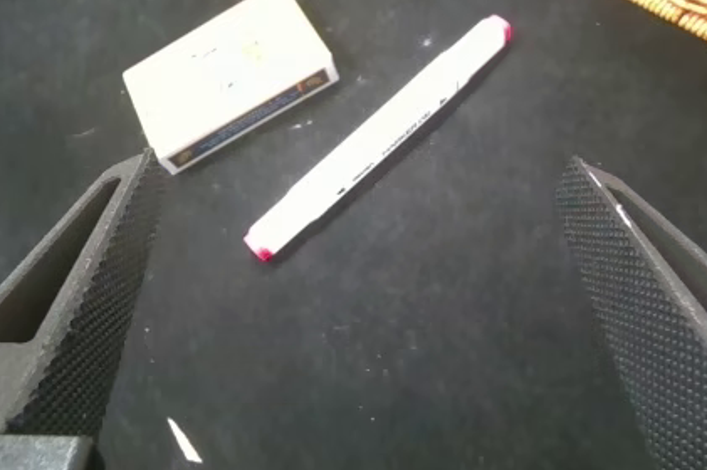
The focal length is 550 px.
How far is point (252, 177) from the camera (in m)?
0.257
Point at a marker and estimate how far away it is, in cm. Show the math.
Position in the image: (373, 136)
Endpoints: (252, 250), (505, 22)
Size in pixels = √((505 - 252)² + (250 - 22)²) = 341 px
Physical size ≈ 15.0 cm
Depth = focal length × physical size / size in pixels = 550 × 15.0 / 341 = 24.2 cm
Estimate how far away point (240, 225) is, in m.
0.249
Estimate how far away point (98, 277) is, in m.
0.090
